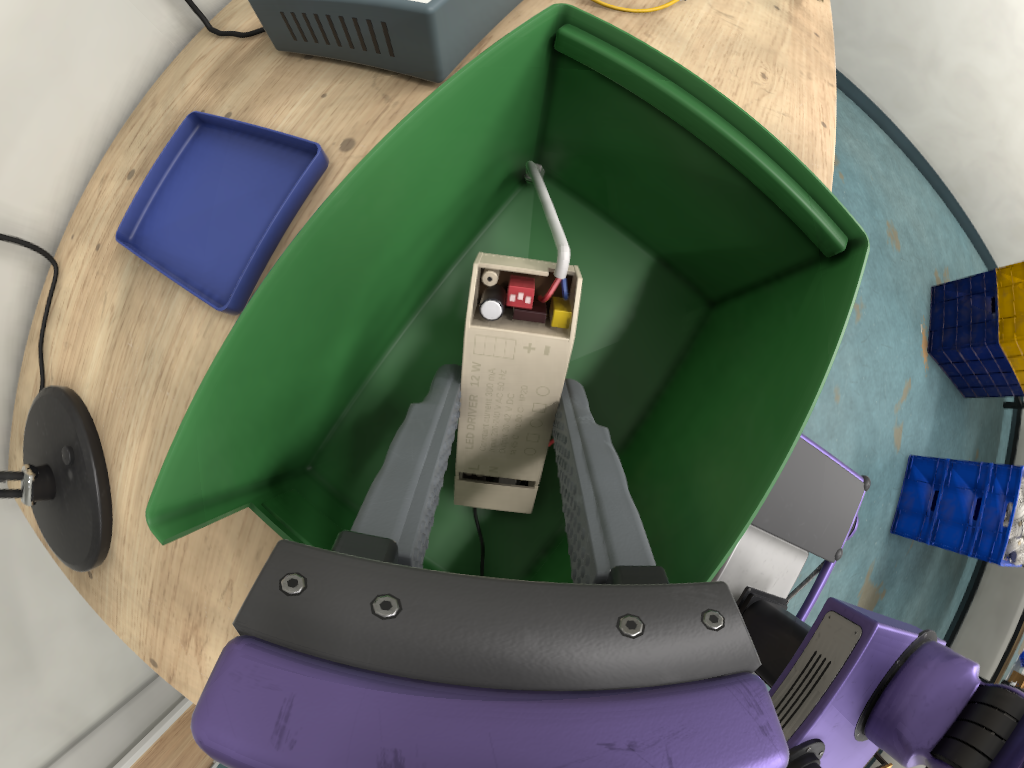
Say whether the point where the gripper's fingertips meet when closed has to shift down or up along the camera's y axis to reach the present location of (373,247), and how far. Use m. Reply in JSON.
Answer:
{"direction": "up", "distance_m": 0.051}

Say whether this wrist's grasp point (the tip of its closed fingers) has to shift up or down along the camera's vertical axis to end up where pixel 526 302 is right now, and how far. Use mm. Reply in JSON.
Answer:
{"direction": "up", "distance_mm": 30}

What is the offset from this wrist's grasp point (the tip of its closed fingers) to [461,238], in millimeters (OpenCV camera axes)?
(-25, -79, 35)

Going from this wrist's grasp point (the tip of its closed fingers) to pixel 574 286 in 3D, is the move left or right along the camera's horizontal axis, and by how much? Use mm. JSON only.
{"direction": "right", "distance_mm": 23}

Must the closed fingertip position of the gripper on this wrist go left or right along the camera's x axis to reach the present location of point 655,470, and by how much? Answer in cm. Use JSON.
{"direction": "right", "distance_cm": 6.4}

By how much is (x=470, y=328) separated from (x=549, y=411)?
4.4 cm

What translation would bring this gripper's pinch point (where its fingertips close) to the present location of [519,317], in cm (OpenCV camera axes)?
(0.4, -2.5, -3.0)

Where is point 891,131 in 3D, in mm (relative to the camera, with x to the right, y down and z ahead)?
(2195, -1461, 1246)

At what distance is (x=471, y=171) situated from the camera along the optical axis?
0.155 m

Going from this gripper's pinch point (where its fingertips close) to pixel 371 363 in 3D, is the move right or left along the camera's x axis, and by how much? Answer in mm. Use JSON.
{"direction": "left", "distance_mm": 74}

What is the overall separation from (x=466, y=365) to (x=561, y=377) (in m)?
0.034

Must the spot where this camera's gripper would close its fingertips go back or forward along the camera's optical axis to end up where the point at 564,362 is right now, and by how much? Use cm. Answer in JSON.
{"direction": "back", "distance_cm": 2.9}

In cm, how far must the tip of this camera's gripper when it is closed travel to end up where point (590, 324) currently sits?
7.6

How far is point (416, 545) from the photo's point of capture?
0.258 ft

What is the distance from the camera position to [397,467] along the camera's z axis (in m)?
0.097

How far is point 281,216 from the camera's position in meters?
0.201

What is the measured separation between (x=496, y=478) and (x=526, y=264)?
98 millimetres

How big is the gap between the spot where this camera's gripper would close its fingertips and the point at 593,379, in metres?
0.068

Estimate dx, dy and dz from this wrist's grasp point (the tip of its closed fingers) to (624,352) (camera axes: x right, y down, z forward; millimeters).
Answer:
(64, -20, 51)

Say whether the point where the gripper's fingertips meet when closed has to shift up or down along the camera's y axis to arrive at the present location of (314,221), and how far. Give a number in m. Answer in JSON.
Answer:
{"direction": "up", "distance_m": 0.046}
